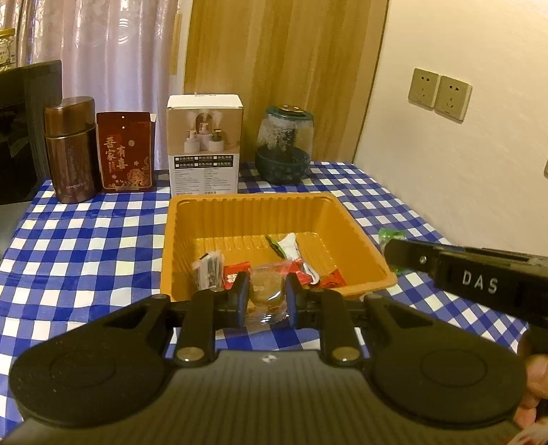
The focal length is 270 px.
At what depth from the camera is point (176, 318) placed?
3.48 inches

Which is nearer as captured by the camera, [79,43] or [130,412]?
[130,412]

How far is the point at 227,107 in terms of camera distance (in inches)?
16.67

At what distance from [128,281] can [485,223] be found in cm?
64.2

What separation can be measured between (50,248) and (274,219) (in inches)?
15.19

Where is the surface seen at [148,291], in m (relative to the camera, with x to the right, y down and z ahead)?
(-0.162, 0.091, 0.311)

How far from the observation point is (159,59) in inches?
41.66

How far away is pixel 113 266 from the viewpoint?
32.7 cm

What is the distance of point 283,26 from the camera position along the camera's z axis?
482 mm

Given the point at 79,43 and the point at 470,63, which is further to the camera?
the point at 79,43

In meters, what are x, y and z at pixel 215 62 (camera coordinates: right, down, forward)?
(-0.124, -0.344, 0.486)

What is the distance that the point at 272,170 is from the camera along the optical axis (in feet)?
1.877

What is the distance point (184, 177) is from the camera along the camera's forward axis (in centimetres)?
47.8

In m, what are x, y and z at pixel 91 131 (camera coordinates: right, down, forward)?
(-0.343, -0.168, 0.391)

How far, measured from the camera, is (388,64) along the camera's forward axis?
587 millimetres

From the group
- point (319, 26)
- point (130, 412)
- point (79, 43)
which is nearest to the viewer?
point (130, 412)

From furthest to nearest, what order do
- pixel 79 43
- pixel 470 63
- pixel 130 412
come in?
pixel 79 43 > pixel 470 63 > pixel 130 412

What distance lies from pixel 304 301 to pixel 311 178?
0.574m

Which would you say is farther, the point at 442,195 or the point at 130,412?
the point at 442,195

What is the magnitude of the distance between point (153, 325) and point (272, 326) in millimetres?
252

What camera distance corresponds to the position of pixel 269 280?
0.475ft

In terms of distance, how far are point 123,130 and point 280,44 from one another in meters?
0.391

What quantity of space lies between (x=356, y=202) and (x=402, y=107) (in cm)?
28.9
